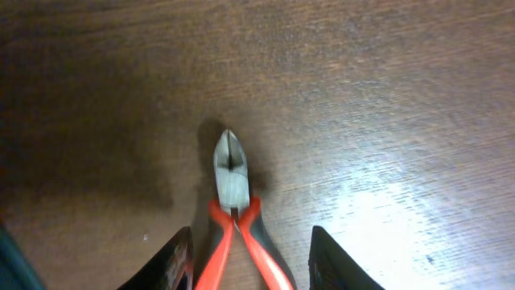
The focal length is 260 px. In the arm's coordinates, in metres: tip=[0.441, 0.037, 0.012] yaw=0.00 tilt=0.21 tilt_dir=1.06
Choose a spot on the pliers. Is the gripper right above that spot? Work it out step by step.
Pliers: pixel (235, 201)
Going straight down, the gripper lands at: (252, 227)
Error right in the picture ~ -0.007 m
Error up in the picture ~ 0.010 m
Picture right, in the arm's axes = (cos(yaw), sin(yaw)) = (cos(0.00), sin(0.00)) = (1.000, 0.000)
Picture up, in the arm's axes = (-sin(yaw), cos(yaw)) = (0.000, 1.000)
Move = error right * picture right + error up * picture up = -0.007 * (1.000, 0.000) + 0.010 * (0.000, 1.000) = (-0.007, 0.010) m
Goal = tip + move = (0.441, 0.037) + (-0.007, 0.010) = (0.434, 0.047) m
Length of the move = sqrt((-0.007)**2 + 0.010**2) = 0.012 m
Lined up (within 0.02 m)? 0.012 < 0.02, so yes
